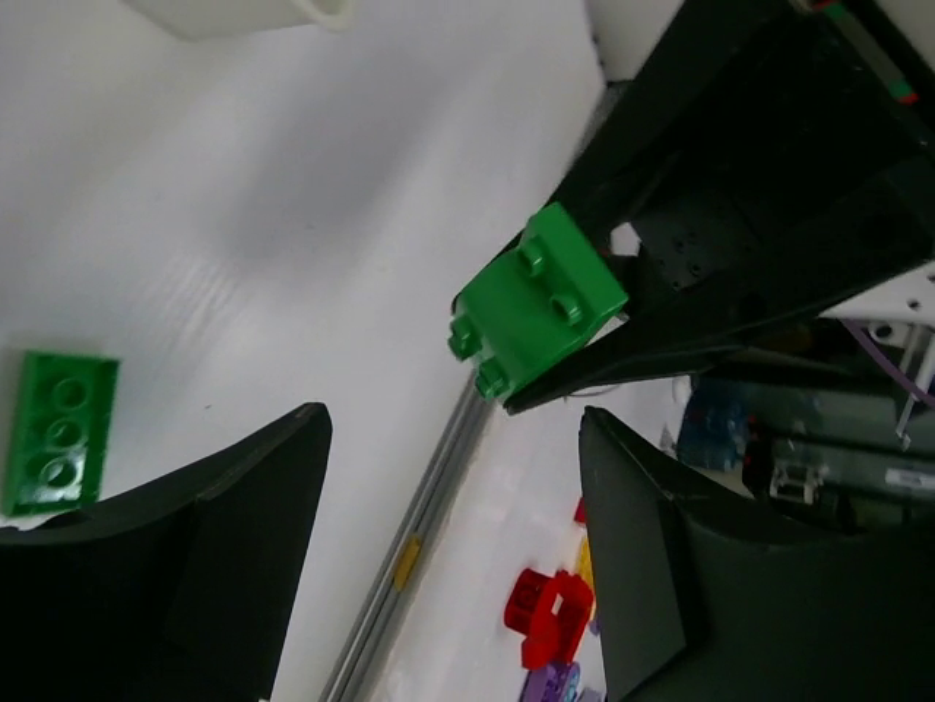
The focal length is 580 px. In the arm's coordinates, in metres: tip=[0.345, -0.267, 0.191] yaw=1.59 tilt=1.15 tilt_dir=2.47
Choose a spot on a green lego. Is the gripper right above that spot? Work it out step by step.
Green lego: at (66, 391)
Where the gripper would land: (129, 369)
Error right in the picture ~ -0.028 m
Error up in the picture ~ -0.005 m
Picture right, in the arm's axes = (cos(yaw), sin(yaw)) = (cos(1.59), sin(1.59)) = (-0.019, 1.000)
Picture up, in the arm's axes = (-sin(yaw), cos(yaw)) = (-1.000, -0.019)
Move = error right * picture right + error up * picture up = -0.028 * (-0.019, 1.000) + (-0.005) * (-1.000, -0.019) = (0.006, -0.028) m
New position = tip + move = (0.345, -0.267) + (0.006, -0.028) = (0.351, -0.295) m
Length of the move = sqrt(0.006**2 + (-0.028)**2) = 0.029 m
Lined up (within 0.02 m)? 0.029 >= 0.02, so no
